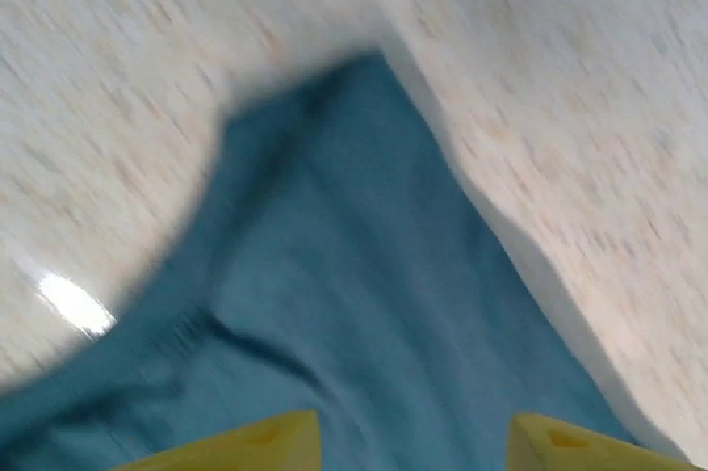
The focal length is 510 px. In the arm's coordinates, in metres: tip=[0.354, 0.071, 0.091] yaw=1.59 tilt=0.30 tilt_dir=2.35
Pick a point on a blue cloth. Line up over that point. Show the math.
Blue cloth: pixel (336, 284)
Going straight down, the gripper lands at: (360, 292)
Gap right in the picture ≈ -0.007 m
Gap up in the picture ≈ 0.003 m
Picture right, in the arm's axes = (cos(yaw), sin(yaw)) = (cos(1.59), sin(1.59)) = (-0.019, 1.000)
Picture up, in the arm's axes = (-sin(yaw), cos(yaw)) = (-1.000, -0.019)
Move = gap right * picture right + gap up * picture up = -0.007 * (-0.019, 1.000) + 0.003 * (-1.000, -0.019) = (-0.003, -0.007) m
Target = tip + move = (0.354, 0.071) + (-0.003, -0.007) = (0.351, 0.064) m
Distance to move = sqrt((-0.003)^2 + (-0.007)^2) = 0.008 m
Lined up to begin with (within 0.02 m)? 0.008 < 0.02, so yes
